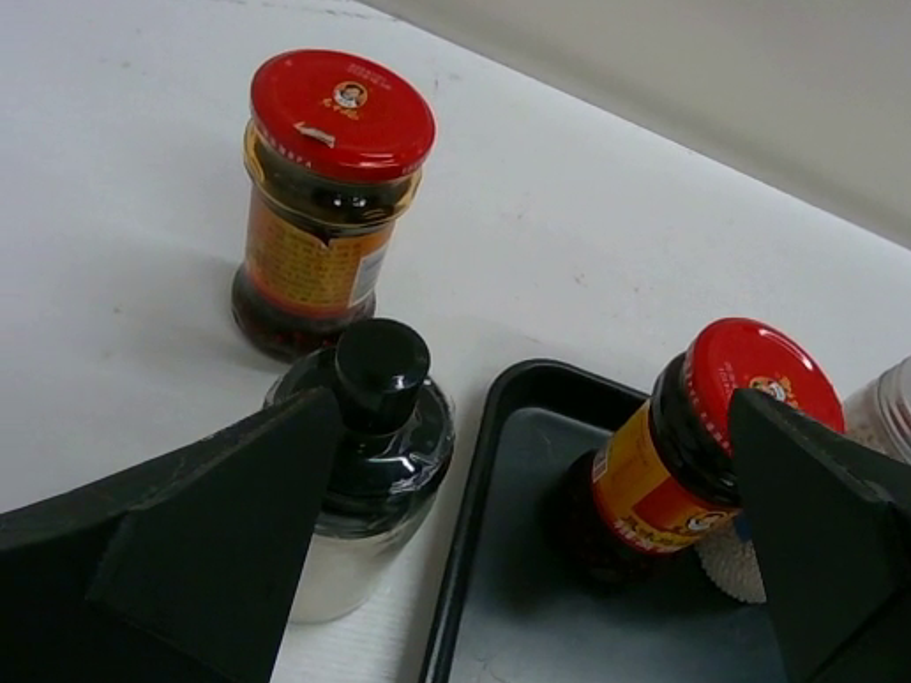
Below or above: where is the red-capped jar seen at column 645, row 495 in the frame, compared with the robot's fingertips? below
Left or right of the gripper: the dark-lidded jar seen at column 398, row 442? left
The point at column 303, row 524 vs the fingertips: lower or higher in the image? lower
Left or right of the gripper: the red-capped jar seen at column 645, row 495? right
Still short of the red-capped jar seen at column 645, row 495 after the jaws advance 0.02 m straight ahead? yes
